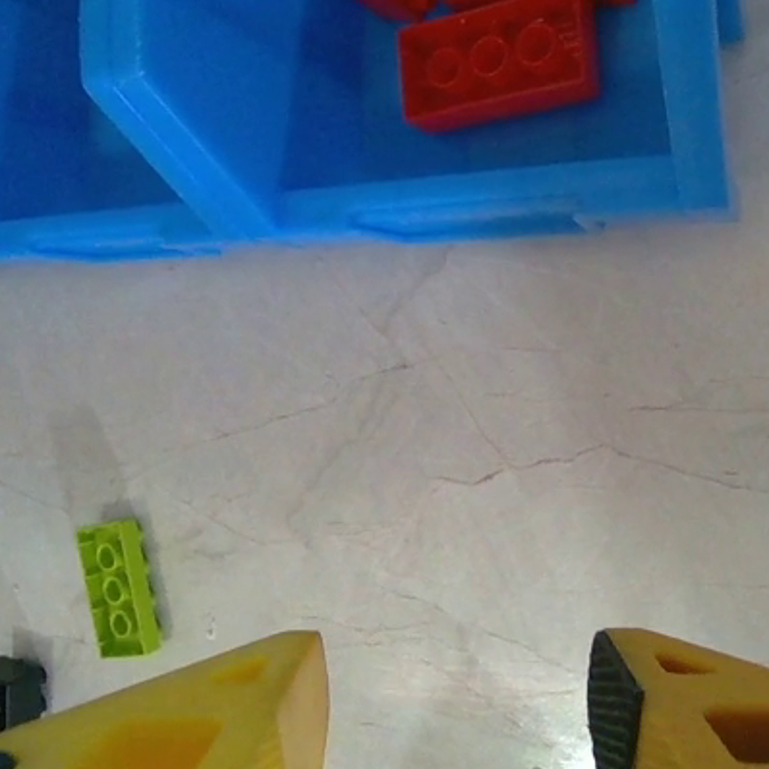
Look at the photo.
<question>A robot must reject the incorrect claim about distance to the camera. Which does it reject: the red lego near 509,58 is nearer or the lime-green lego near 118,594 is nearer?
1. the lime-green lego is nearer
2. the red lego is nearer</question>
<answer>1</answer>
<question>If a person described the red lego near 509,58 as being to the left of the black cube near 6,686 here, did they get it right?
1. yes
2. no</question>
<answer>2</answer>
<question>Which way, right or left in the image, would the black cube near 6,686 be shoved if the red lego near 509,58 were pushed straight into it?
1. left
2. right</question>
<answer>1</answer>
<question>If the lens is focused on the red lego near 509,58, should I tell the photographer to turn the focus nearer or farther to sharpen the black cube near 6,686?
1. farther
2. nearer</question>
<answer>1</answer>
